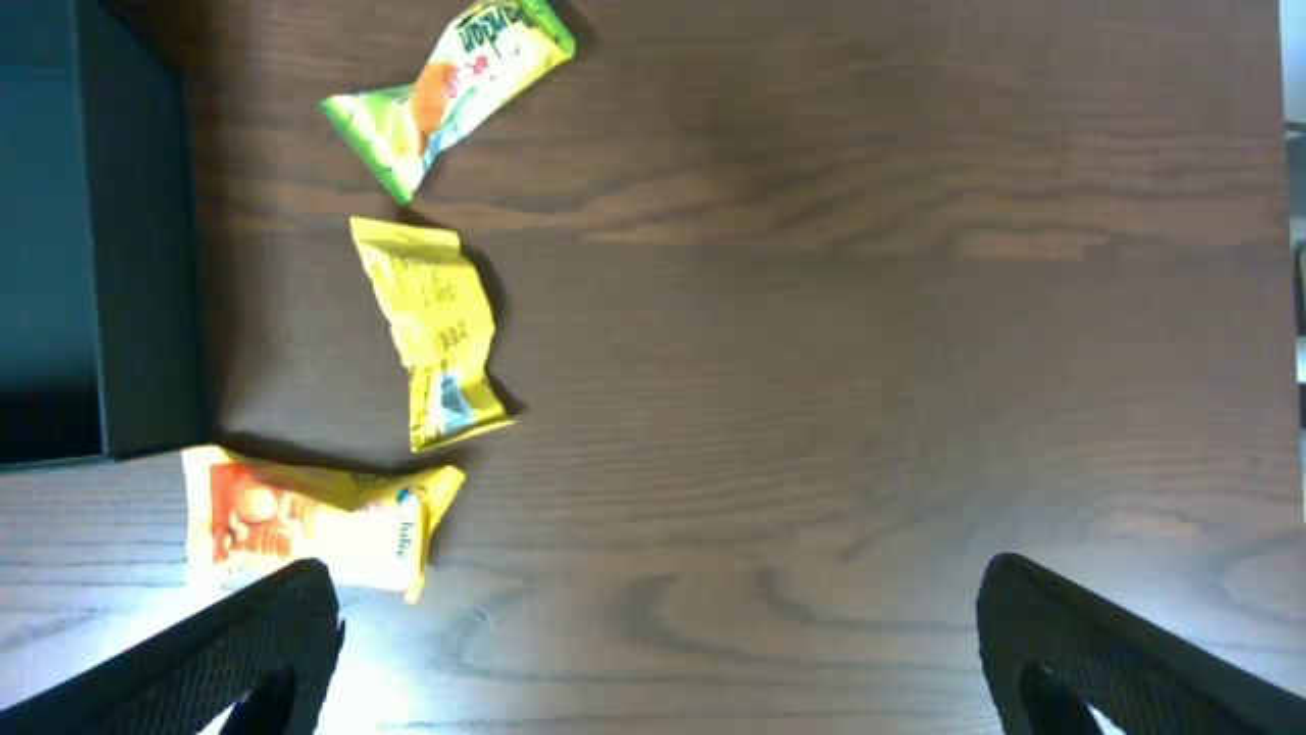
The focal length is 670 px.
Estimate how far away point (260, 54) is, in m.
0.324
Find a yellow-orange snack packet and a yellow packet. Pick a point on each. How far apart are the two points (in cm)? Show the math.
Yellow-orange snack packet: at (278, 513), depth ~ 28.6 cm
Yellow packet: at (423, 276), depth ~ 30.7 cm
Offset across the image ~ 12.0 cm
Depth offset = 30.7 - 28.6 = 2.1 cm
Straight-line distance = sqrt(offset across the image**2 + depth offset**2) = sqrt(12.0**2 + 2.1**2) = 12.2 cm
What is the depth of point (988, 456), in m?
0.404
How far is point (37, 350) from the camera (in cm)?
29.5
